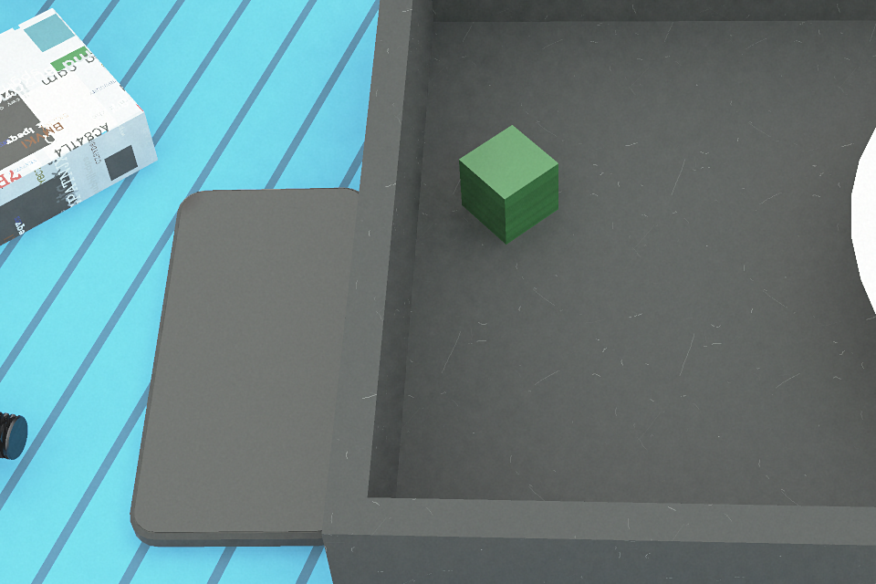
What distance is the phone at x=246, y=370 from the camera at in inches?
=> 22.8 inches
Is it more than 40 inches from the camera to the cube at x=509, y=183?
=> no
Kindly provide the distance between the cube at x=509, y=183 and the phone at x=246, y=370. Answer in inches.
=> 4.7 inches
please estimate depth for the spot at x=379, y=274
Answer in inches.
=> 20.4 inches
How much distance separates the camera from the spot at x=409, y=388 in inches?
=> 22.7 inches
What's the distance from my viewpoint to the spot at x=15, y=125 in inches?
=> 24.8 inches
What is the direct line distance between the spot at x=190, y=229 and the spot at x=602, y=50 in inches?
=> 7.5 inches
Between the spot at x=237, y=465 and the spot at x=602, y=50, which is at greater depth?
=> the spot at x=602, y=50
